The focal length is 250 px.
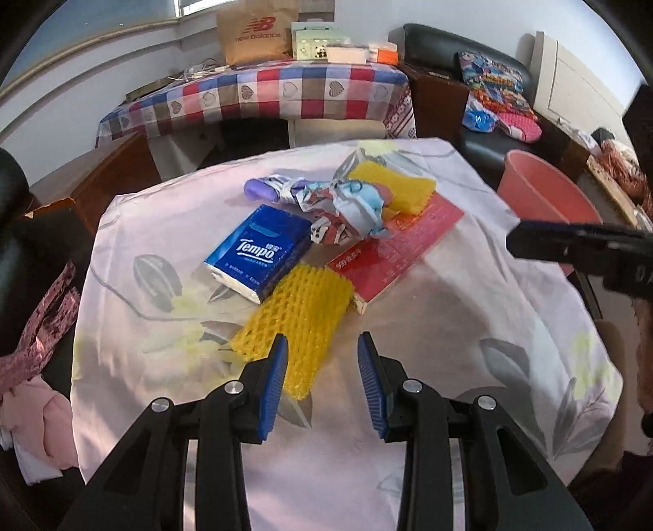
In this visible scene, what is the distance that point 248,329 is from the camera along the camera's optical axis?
16.0 cm

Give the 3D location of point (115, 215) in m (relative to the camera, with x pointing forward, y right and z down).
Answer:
(0.234, -0.270, -0.080)

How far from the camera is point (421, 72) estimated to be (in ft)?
1.928

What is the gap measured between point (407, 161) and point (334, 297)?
0.222 meters

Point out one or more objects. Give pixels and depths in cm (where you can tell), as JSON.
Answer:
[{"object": "pink floral cloth", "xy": [449, 327], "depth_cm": 17.3}, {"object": "red flat box", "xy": [400, 249], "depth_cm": 18.3}, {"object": "blue Tempo tissue pack", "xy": [261, 253], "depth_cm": 17.7}, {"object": "checked-cloth table", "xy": [261, 94], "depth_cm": 67.1}, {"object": "yellow foam net", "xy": [302, 315]}]

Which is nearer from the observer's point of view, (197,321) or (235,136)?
(197,321)

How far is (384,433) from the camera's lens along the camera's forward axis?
0.067m

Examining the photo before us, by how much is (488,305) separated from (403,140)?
26.2 cm

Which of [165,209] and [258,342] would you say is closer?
[258,342]

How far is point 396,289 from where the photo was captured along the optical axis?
0.192m

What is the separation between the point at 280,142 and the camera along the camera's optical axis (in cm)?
129.1

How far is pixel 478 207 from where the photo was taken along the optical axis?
252 millimetres

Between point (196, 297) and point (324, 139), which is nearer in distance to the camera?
point (196, 297)

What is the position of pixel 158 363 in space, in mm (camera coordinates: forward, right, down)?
(153, -126, 65)

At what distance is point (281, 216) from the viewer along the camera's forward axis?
20.0 cm

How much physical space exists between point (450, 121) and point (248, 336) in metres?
0.895

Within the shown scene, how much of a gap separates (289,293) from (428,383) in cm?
11.4

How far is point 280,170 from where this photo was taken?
270mm
